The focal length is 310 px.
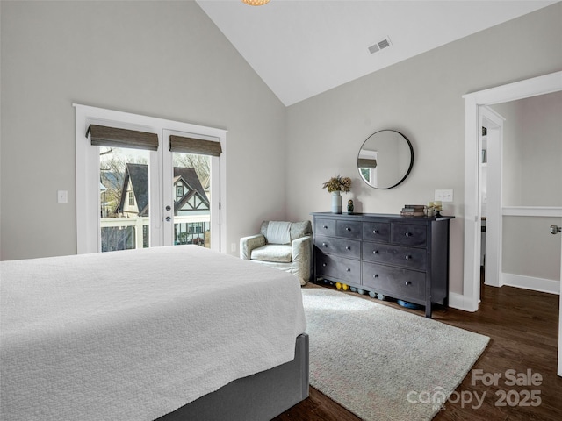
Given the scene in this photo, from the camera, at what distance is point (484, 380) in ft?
6.24

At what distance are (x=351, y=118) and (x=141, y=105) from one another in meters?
2.59

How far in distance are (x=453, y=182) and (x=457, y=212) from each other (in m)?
0.30

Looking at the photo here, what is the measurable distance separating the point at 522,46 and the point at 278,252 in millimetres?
3138

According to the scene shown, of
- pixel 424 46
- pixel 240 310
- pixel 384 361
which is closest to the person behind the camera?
pixel 240 310

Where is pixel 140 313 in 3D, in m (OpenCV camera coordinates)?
(-0.50, 0.37, 1.11)

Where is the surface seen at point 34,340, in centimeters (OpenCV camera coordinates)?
(-73, 38, 92)

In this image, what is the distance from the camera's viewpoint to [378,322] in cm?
274

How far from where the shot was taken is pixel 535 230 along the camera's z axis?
12.2 feet

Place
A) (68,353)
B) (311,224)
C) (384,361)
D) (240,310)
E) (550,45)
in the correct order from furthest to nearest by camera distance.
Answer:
1. (311,224)
2. (550,45)
3. (384,361)
4. (240,310)
5. (68,353)

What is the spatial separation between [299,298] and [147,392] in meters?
0.79

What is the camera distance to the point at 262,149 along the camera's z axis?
4793mm

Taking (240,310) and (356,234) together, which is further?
(356,234)

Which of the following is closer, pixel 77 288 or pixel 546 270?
pixel 77 288

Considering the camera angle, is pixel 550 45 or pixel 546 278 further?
pixel 546 278

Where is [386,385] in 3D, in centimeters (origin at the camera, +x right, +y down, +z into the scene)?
(62, 103, 183)

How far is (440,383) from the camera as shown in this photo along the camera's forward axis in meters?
1.85

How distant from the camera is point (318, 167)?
4.55 meters

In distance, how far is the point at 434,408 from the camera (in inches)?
64.7

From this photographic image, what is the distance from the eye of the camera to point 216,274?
1.63 m

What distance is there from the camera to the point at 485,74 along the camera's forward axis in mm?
2914

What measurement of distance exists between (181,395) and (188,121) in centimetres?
349

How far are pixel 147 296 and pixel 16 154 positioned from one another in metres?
2.61
